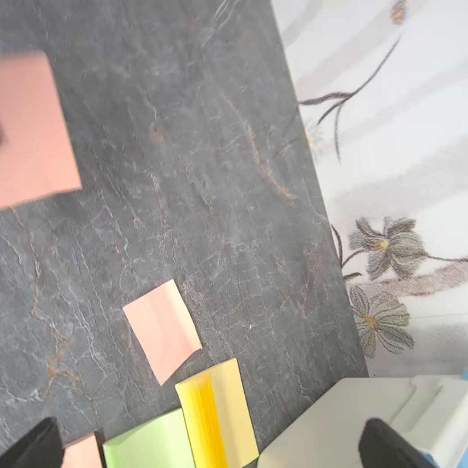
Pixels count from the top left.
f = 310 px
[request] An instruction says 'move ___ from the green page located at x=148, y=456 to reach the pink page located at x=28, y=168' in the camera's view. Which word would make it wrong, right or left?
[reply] right
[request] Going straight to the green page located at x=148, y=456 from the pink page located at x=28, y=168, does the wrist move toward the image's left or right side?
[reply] right
